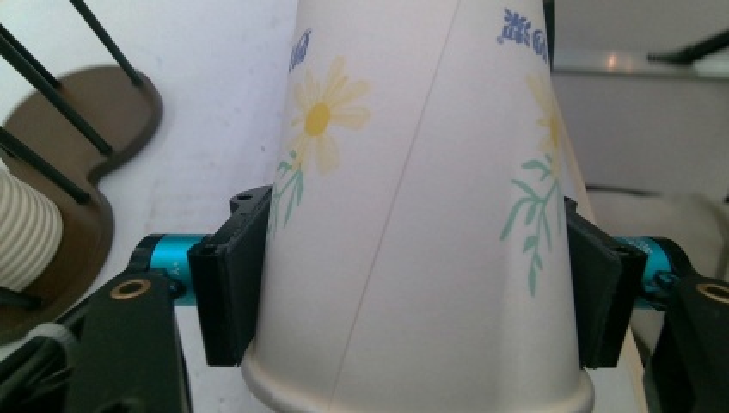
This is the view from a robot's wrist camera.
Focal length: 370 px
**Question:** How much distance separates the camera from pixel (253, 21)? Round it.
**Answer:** Its depth is about 0.33 m.

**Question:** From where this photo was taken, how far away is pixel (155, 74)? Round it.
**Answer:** Depth: 0.30 m.

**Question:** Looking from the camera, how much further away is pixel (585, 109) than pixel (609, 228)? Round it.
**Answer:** Roughly 0.71 m farther from the camera.

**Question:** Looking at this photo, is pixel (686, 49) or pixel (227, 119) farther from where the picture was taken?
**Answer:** Pixel (686, 49) sits farther back.

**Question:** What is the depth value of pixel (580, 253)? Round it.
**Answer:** Its depth is about 0.07 m.

